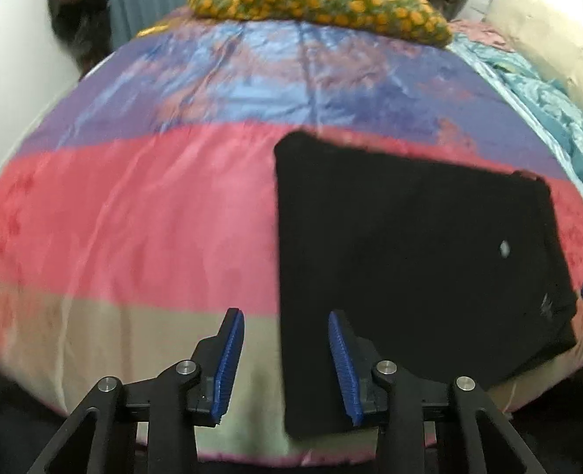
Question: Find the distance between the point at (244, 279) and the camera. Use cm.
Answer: About 19.7 cm.

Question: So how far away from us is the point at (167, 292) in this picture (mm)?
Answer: Around 186 mm.

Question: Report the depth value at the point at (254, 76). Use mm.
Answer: The point at (254, 76) sits about 386 mm away.

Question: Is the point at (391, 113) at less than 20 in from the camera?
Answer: yes

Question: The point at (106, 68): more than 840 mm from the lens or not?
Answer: no

